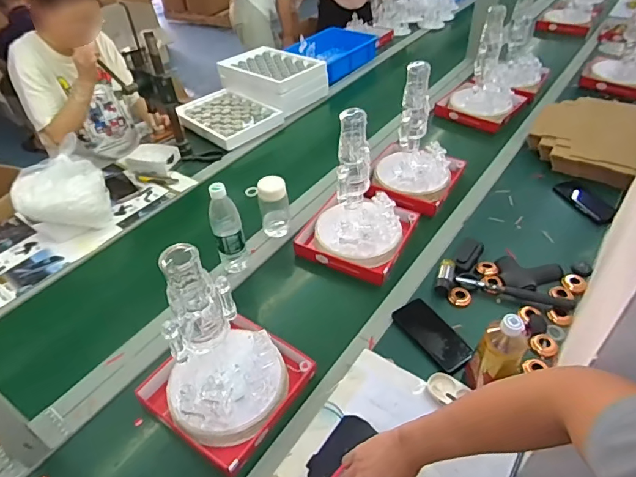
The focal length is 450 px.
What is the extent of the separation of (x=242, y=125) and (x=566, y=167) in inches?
36.65

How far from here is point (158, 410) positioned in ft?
2.46

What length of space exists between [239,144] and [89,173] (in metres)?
0.43

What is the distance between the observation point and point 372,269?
95.6cm

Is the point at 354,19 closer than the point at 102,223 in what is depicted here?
No

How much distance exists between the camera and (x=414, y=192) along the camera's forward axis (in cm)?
109.8

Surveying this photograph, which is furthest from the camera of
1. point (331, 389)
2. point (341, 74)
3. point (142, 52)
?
point (341, 74)

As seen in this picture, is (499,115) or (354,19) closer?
(499,115)

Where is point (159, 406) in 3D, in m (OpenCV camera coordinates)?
(-0.267, 0.283, 0.750)

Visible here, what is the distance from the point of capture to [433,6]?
6.148ft

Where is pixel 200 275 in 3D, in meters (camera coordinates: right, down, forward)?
(-0.162, 0.051, 0.617)

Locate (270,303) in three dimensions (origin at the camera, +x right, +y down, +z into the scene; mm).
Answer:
(-117, 159, 1099)

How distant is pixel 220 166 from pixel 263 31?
0.94m

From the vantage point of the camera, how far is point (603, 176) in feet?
3.70

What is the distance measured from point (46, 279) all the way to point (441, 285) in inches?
34.47

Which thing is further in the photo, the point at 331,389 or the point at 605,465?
the point at 331,389

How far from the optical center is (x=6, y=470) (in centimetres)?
71.1

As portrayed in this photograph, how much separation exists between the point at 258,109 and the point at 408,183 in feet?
2.01

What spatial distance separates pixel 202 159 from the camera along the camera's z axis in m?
1.32

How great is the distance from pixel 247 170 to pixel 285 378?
2.508 feet

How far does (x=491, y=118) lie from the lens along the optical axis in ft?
4.34

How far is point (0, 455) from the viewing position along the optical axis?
71.4cm

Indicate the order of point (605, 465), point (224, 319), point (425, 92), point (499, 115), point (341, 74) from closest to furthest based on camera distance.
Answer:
point (605, 465) < point (224, 319) < point (425, 92) < point (499, 115) < point (341, 74)
